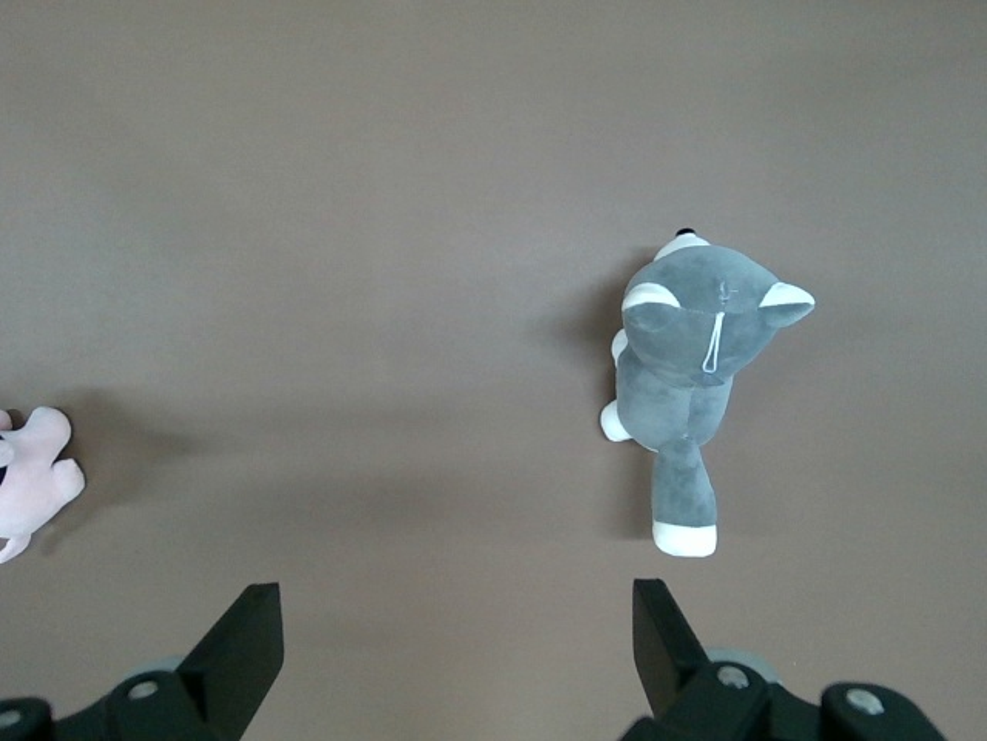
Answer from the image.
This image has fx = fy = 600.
(1) Give the horizontal offset in the image from the fingertips to the small plush at x=704, y=307. I need it in cm. Roughly is fine.
Solution: 16 to the right
(2) on the wrist cam picture how far up or down is the small plush at x=704, y=307 from where the fingers aim
I need it in cm. Roughly is fine.
Solution: 8 up
(3) How far does the TCP still need to travel forward to reach the level of the small plush at x=704, y=307, in cm? Roughly is fine. Digits only.
Solution: 28
